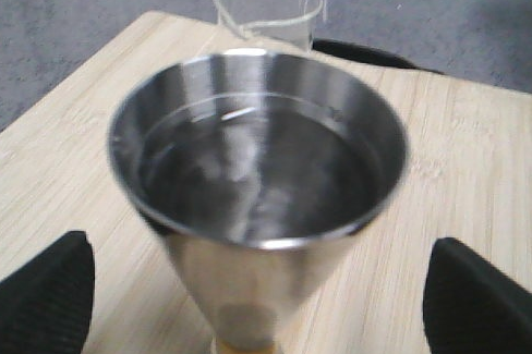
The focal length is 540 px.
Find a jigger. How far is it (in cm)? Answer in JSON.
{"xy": [257, 158], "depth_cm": 11.1}
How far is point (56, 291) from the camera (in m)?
0.092
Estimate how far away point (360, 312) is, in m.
0.188
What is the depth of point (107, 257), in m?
0.200
